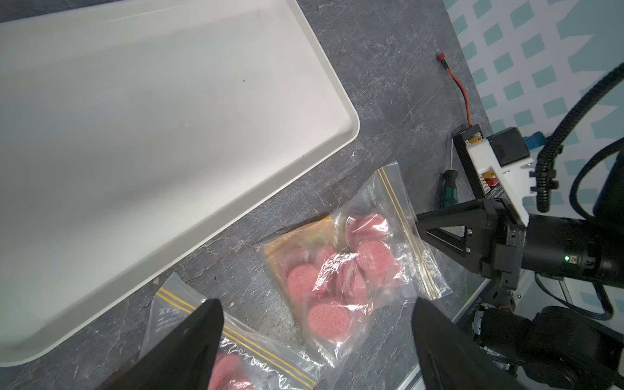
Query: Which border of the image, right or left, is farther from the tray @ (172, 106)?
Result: Right
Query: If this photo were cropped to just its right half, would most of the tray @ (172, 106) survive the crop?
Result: No
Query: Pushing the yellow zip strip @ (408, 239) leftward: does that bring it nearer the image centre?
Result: Yes
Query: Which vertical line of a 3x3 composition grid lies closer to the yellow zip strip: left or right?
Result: Right
